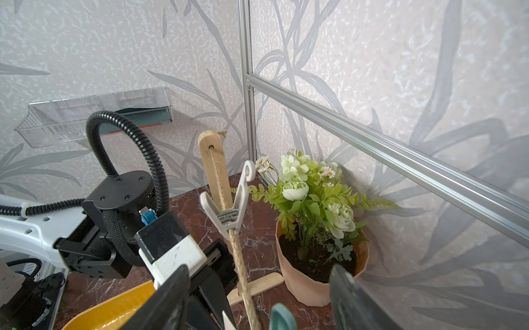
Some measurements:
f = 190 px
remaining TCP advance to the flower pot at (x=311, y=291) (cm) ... 17.7
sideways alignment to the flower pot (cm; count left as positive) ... -10.9
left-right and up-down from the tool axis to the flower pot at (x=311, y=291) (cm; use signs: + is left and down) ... -10.9, 30.6
